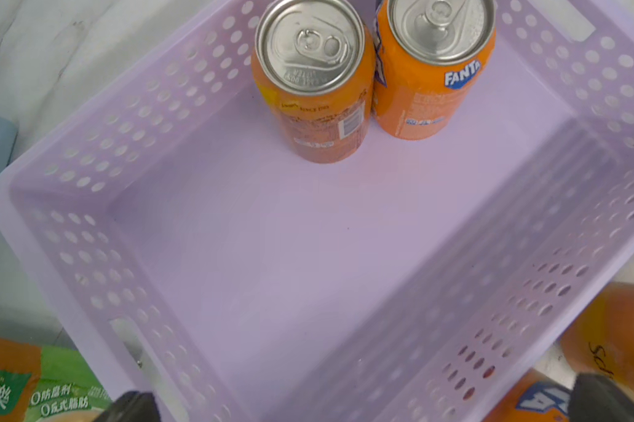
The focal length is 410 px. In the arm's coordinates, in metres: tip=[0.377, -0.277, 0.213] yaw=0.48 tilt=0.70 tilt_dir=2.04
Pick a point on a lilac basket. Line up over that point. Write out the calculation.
Lilac basket: at (341, 303)
Going straight down, the gripper lands at: (337, 317)
Gap right in the image ≈ 0.003 m
Gap up in the image ≈ 0.008 m
Image right, in the arm's axes = (cos(yaw), sin(yaw)) = (cos(0.48), sin(0.48)) = (0.887, 0.462)
Image up, in the arm's axes = (-sin(yaw), cos(yaw)) = (-0.462, 0.887)
Move = gap right · image right + gap up · image up = 0.003 · (0.887, 0.462) + 0.008 · (-0.462, 0.887) = (-0.001, 0.008) m
Target = tip + move = (0.377, -0.277) + (-0.001, 0.008) = (0.376, -0.269) m
Length of the move = √((-0.001)² + 0.008²) = 0.008 m
Lined up already (within 0.02 m)? 0.008 < 0.02, so yes
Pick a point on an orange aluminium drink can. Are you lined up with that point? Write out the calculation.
Orange aluminium drink can: at (313, 65)
Going straight down, the gripper lands at: (337, 317)
Gap right in the image ≈ -0.011 m
Gap up in the image ≈ 0.119 m
Image right, in the arm's axes = (cos(yaw), sin(yaw)) = (cos(0.48), sin(0.48)) = (0.887, 0.462)
Image up, in the arm's axes = (-sin(yaw), cos(yaw)) = (-0.462, 0.887)
Move = gap right · image right + gap up · image up = -0.011 · (0.887, 0.462) + 0.119 · (-0.462, 0.887) = (-0.065, 0.100) m
Target = tip + move = (0.377, -0.277) + (-0.065, 0.100) = (0.312, -0.177) m
Length of the move = √((-0.065)² + 0.100²) = 0.119 m
Lined up (within 0.02 m)? 0.119 ≥ 0.02, so no
